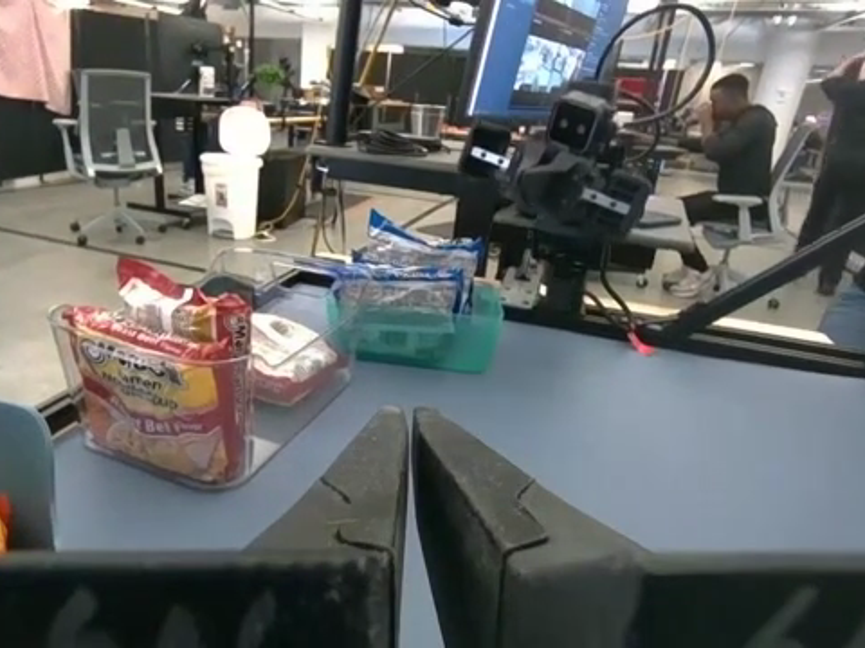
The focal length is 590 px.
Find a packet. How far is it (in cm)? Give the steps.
Pixel: (164, 405)
Endpoints: (81, 377), (247, 419)
Apparent size = sqrt((247 - 81)^2 + (419 - 377)^2) = 171 px
Actual size ≈ 12.1 cm
Distance = focal length * actual size / apparent size = 590 * 12.1 / 171 = 41.7 cm
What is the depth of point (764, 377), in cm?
64.2
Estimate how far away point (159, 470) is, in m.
0.416
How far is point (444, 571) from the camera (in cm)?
8.1
